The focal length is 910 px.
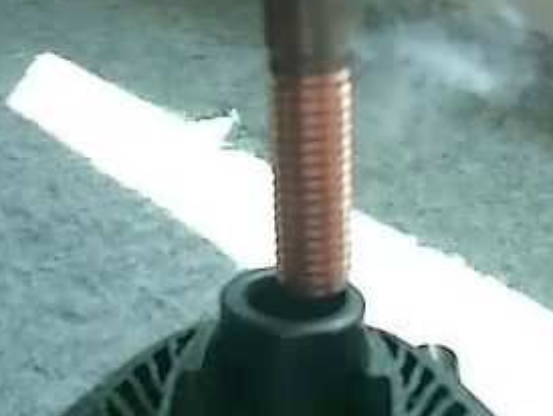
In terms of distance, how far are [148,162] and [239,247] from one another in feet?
0.210

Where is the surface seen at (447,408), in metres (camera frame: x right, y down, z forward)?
(0.020, 0.023, 0.105)

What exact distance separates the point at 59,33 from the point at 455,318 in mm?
261

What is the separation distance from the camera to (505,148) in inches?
15.24

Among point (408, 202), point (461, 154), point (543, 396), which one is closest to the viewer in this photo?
point (543, 396)

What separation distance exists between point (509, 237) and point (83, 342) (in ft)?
0.517

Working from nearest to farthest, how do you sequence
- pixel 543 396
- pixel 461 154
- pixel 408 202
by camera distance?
pixel 543 396, pixel 408 202, pixel 461 154

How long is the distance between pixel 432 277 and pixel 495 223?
4.4cm

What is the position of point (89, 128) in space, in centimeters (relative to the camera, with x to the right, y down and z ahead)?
(-7.8, -3.4, 38.7)

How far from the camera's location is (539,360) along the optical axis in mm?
286

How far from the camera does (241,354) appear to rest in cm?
11.4

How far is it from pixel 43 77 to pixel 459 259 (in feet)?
0.692

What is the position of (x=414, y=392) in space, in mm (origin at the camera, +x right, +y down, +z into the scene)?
(17, 22, 110)

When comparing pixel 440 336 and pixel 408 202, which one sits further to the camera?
pixel 408 202

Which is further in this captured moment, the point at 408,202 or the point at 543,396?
the point at 408,202

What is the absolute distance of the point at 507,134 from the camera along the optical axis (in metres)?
0.397

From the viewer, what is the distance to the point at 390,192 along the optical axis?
1.173 ft

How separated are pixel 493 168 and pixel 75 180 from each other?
6.64 inches

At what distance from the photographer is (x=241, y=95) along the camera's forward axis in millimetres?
414

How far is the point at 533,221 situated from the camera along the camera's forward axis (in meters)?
0.346

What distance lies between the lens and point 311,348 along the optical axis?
0.111 metres

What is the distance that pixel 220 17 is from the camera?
1.578 ft
